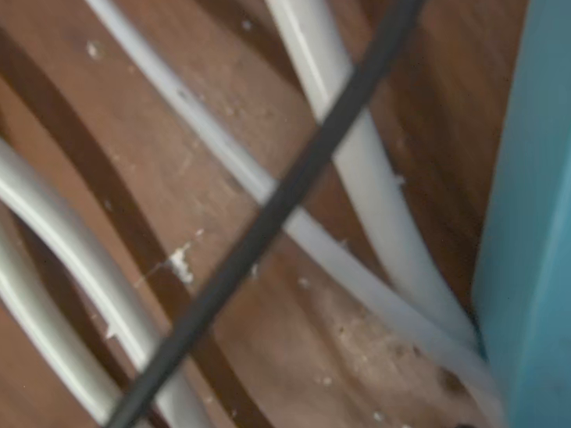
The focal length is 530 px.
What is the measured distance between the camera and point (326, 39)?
75mm

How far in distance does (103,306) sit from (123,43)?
4.7cm

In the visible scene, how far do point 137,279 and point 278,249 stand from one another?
1.26 inches

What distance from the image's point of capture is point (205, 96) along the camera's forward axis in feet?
0.302

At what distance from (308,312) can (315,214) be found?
0.021 m

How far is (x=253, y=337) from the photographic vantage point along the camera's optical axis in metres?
0.112

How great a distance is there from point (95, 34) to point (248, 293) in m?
0.055

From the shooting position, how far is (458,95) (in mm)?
85

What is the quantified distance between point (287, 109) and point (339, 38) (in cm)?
1.8

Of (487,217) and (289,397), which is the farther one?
(289,397)

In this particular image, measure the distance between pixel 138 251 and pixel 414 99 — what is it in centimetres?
6.2

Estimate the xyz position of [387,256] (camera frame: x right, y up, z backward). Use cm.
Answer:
(1.7, -0.6, -8.7)

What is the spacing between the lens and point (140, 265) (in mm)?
111

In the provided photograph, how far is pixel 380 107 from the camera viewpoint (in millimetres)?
88

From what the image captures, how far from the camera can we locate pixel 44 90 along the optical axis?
0.100m

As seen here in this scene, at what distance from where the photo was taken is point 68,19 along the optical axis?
0.305 feet

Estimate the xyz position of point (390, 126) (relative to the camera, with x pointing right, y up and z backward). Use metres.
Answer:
(0.018, 0.014, -0.089)

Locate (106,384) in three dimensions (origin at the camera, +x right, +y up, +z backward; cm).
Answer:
(-4.1, -3.5, -12.1)

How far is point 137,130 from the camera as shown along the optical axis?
0.099 meters
